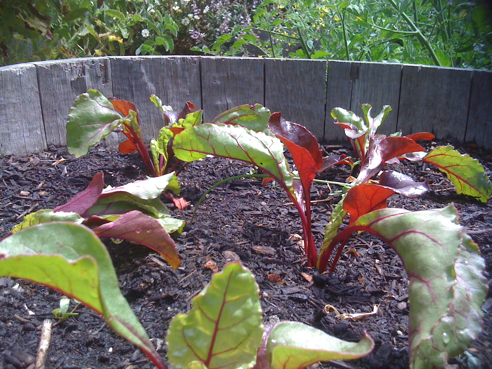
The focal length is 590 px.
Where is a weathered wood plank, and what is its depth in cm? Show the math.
Position in the image: (67, 90)
Edges: (46, 139), (86, 58)
Size in pixels = √((86 - 46)² + (139 - 58)²) = 90 px
Real size ≈ 11.7 cm
Distance = focal length · real size / size in pixels = 590 · 11.7 / 90 = 76.7 cm
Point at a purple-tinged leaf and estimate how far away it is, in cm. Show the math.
Position in the image: (303, 166)
Edges: (278, 113), (315, 262)
Size in pixels = √((315 - 278)² + (262 - 113)²) = 154 px
Real size ≈ 13.2 cm
Distance = focal length · real size / size in pixels = 590 · 13.2 / 154 = 50.6 cm
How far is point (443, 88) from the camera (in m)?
0.79
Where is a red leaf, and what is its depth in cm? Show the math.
Position in the image: (141, 235)
Edges: (99, 226), (177, 250)
Size in pixels = √((177 - 99)² + (250 - 226)²) = 82 px
Real size ≈ 6.2 cm
Distance = focal length · real size / size in pixels = 590 · 6.2 / 82 = 44.6 cm
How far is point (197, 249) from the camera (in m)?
0.54
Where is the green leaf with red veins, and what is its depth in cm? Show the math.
Position in the image: (235, 148)
Edges: (176, 135), (286, 160)
Size in pixels = √((286 - 176)² + (160 - 135)²) = 113 px
Real size ≈ 9.5 cm
Distance = focal length · real size / size in pixels = 590 · 9.5 / 113 = 49.6 cm
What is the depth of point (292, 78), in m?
0.85
